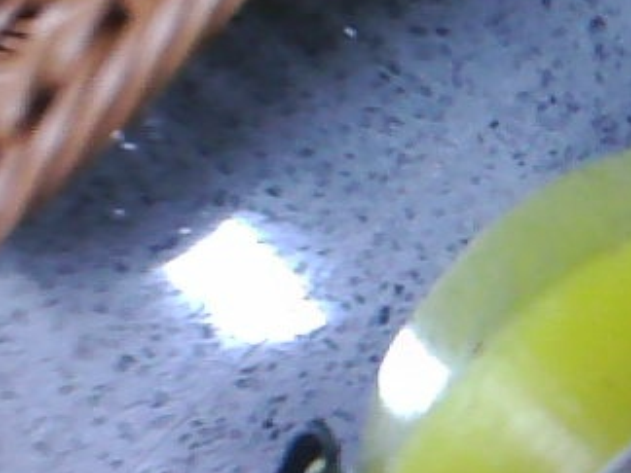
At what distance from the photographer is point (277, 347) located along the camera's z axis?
183 millimetres

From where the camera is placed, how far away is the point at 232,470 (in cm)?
18.6

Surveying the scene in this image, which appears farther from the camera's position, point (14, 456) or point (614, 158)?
point (14, 456)

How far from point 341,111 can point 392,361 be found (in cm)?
4.8

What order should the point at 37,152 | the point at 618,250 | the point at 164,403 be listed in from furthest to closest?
the point at 164,403
the point at 37,152
the point at 618,250

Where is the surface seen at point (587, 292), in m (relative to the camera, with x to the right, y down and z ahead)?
(0.023, 0.005, 0.078)

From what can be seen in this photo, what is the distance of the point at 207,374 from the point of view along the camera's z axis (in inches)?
7.32

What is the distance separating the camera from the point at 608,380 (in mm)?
77

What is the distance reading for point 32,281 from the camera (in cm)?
19.1

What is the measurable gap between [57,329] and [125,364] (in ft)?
0.049

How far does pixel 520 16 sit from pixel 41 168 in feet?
0.312

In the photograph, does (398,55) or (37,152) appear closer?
(37,152)

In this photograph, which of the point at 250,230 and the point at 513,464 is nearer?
the point at 513,464

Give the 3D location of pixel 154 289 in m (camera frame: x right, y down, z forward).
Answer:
(-0.031, 0.010, 0.187)

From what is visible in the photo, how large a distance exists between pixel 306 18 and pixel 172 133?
0.111 feet

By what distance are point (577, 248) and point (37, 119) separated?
0.068 meters

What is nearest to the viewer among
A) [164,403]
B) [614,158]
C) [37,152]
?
[37,152]

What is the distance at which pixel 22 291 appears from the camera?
0.192 m

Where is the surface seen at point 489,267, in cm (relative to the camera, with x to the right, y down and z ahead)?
(3.0, 0.5, 16.2)

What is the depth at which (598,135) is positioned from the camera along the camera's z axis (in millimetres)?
173

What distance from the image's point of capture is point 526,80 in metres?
0.175

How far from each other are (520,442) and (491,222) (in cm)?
10.0

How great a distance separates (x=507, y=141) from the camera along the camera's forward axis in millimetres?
175
